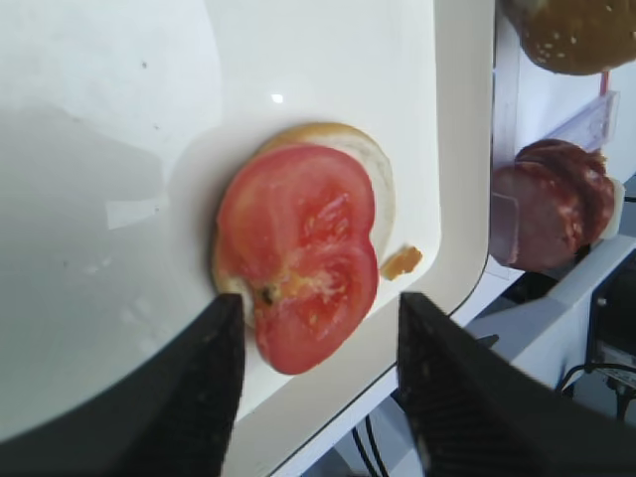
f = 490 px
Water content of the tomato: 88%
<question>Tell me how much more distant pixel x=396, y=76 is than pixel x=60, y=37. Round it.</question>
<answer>It's 3 in deeper.</answer>
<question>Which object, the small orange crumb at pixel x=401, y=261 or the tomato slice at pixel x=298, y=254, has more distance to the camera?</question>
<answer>I'd go with the small orange crumb.</answer>
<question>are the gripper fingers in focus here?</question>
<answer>No, the dark fingers at the bottom are blurry.</answer>
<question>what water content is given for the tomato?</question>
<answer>The tomato's water content is given as 88%.</answer>
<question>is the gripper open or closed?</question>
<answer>open</answer>
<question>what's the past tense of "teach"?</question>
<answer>taught</answer>
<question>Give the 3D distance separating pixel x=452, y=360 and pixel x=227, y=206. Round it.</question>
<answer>About 4 in apart.</answer>
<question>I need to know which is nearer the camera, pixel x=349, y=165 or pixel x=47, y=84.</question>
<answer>Pixel x=47, y=84 is nearer.</answer>
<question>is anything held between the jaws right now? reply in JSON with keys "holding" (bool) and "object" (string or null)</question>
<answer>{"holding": false, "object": null}</answer>
